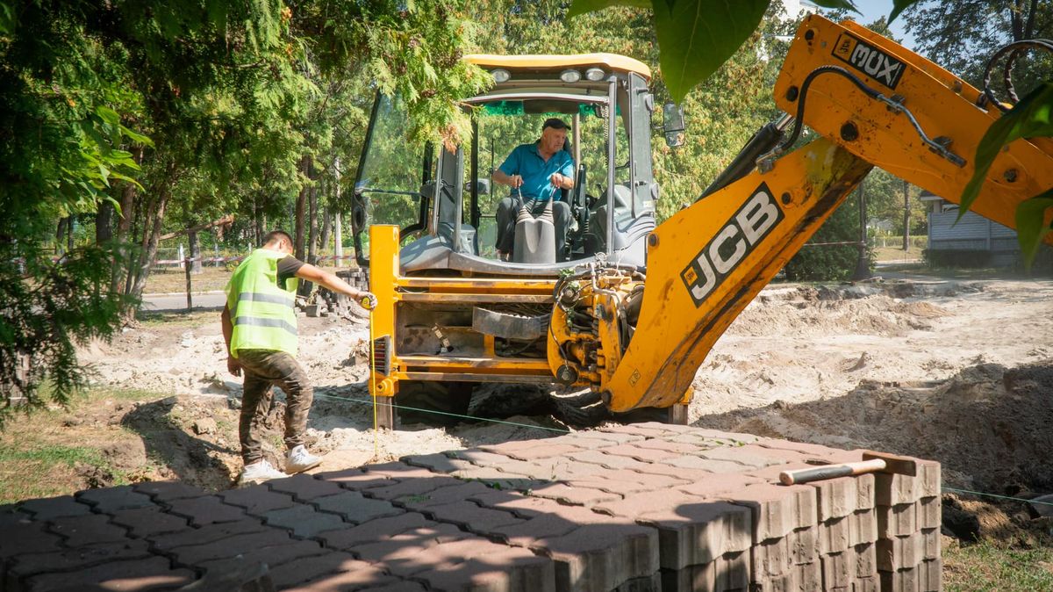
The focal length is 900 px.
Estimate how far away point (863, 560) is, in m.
3.787
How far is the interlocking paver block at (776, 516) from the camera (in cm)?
331.6
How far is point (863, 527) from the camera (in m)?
3.729
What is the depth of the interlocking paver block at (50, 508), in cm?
318.2
